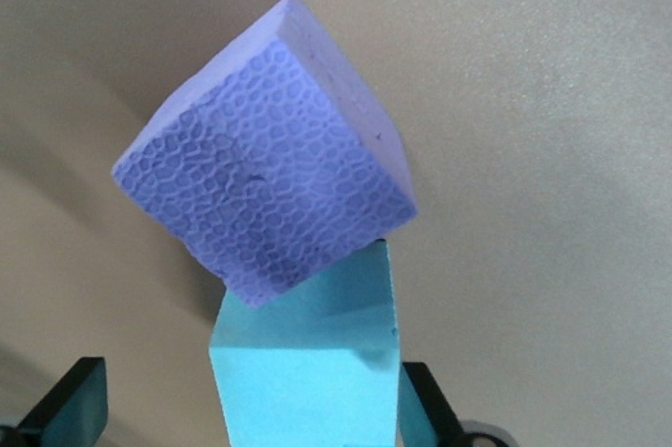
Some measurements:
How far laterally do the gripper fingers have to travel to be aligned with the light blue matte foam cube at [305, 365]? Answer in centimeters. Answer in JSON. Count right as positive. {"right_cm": 1.7}
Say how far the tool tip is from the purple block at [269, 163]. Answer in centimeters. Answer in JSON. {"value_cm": 8.3}
